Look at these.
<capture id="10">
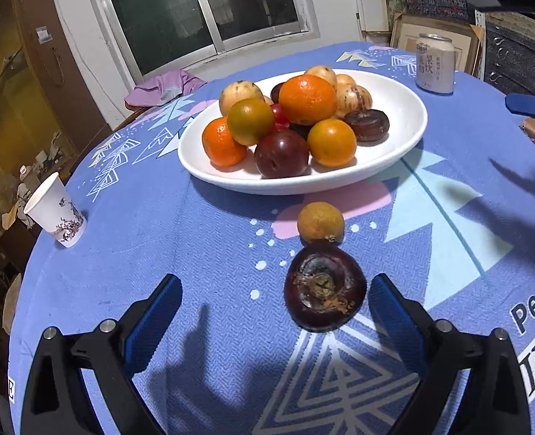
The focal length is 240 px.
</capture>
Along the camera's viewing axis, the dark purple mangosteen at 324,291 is 11 centimetres out.
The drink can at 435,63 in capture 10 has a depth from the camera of 21 centimetres.
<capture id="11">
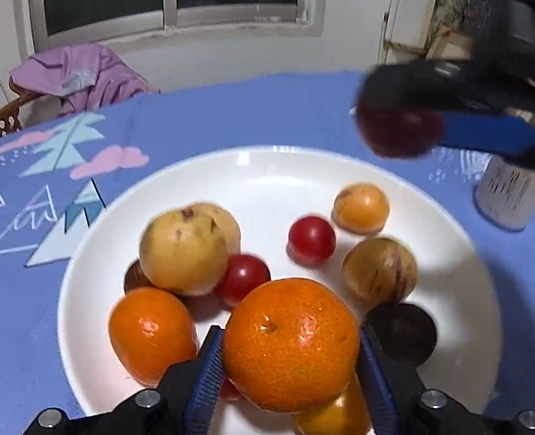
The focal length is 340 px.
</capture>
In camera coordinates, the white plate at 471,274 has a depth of 19 centimetres.
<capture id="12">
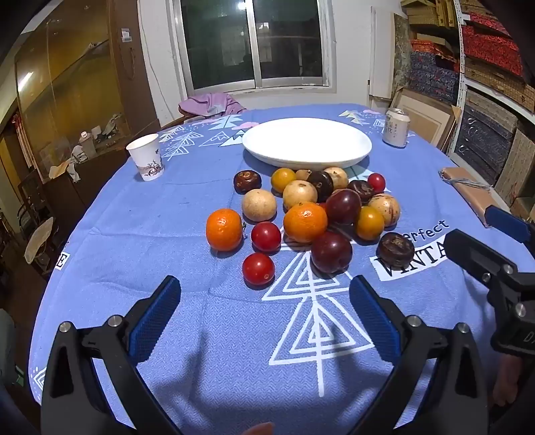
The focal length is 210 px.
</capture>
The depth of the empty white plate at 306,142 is 42 centimetres.
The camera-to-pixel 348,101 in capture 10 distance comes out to 20 centimetres.
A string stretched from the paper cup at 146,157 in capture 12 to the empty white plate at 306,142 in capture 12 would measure 33 centimetres.
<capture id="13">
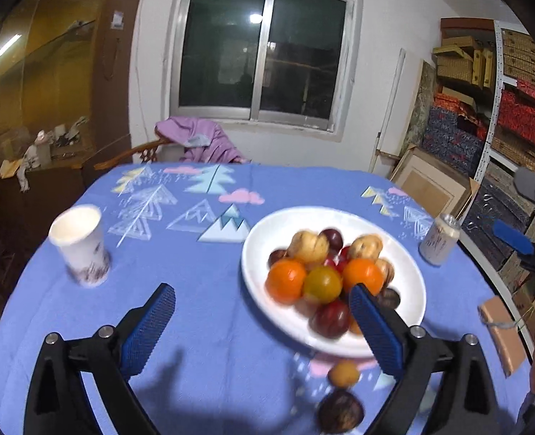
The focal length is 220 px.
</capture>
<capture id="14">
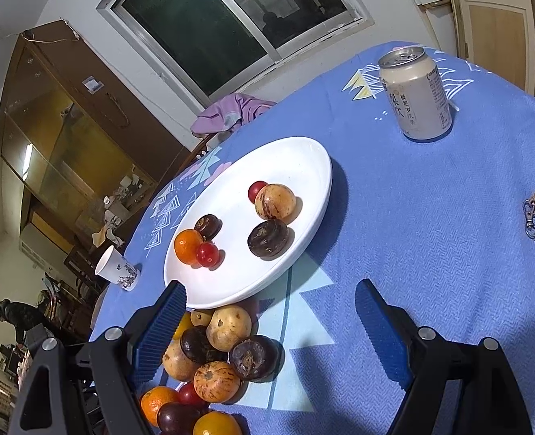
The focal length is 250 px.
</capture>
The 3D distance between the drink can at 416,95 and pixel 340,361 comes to 23 centimetres.
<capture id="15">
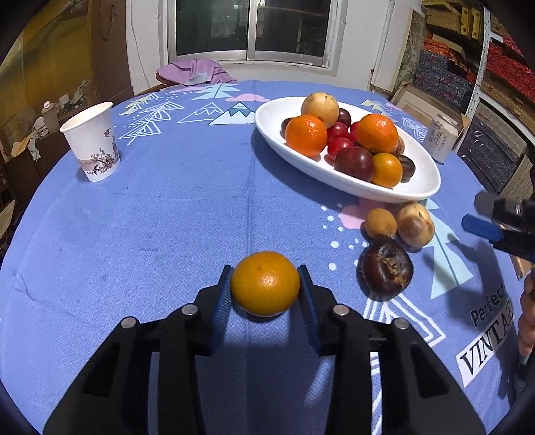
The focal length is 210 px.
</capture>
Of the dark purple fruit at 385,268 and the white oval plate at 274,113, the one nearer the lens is the dark purple fruit.
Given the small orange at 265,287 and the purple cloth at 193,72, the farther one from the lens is the purple cloth.
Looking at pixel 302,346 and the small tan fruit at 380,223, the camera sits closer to pixel 302,346.
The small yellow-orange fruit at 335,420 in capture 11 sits 12 centimetres from the camera.
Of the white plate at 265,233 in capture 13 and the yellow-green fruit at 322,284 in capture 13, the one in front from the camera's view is the yellow-green fruit.
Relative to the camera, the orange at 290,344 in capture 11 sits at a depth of 9 centimetres.
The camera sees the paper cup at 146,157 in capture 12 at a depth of 35 centimetres.
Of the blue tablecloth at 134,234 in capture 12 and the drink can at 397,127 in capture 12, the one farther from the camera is the drink can.
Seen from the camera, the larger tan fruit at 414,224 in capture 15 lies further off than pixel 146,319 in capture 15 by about 4 centimetres.
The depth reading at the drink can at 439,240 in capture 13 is 31 centimetres.
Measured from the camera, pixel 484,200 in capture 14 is 14 centimetres away.
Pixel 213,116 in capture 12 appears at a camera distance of 111 centimetres.
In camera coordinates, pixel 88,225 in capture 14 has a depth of 169 centimetres.
